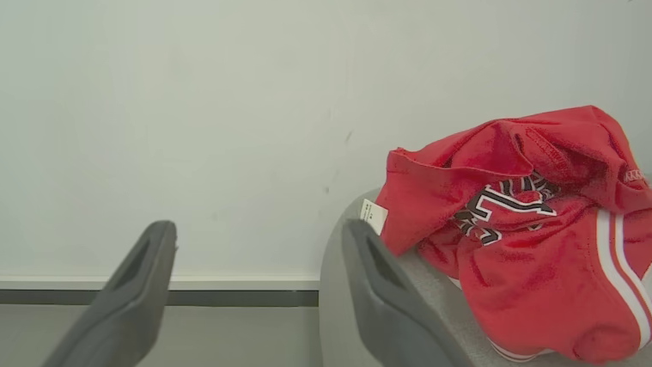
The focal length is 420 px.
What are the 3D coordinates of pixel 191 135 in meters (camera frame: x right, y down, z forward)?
(-0.215, -0.078, 0.656)

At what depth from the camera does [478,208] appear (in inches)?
12.79

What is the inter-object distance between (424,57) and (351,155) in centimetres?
17.6

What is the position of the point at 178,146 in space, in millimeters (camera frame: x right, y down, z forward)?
(-238, -61, 661)

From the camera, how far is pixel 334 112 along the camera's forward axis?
658 millimetres

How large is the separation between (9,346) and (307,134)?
66.2 centimetres

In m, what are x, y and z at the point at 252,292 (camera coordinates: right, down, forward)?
(-0.140, 0.207, 0.773)

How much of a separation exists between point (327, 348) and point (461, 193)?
11.13 inches

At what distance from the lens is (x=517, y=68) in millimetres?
650

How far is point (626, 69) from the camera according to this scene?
65.9 cm

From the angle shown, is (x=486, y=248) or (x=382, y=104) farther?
(x=382, y=104)

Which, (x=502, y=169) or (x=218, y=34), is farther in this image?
(x=218, y=34)

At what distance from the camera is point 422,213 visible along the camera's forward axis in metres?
0.349

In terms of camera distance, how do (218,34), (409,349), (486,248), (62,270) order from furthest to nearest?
1. (62,270)
2. (218,34)
3. (486,248)
4. (409,349)

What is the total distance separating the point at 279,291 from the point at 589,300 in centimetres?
58.4

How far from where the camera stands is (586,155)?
29.5cm

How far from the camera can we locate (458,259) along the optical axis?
34.4 cm

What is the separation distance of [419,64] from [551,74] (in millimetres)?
193

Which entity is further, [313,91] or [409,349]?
[313,91]

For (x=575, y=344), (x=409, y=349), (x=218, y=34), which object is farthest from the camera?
(x=218, y=34)

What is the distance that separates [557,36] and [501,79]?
89mm

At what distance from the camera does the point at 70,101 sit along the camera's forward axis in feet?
2.036

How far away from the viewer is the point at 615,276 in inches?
10.63
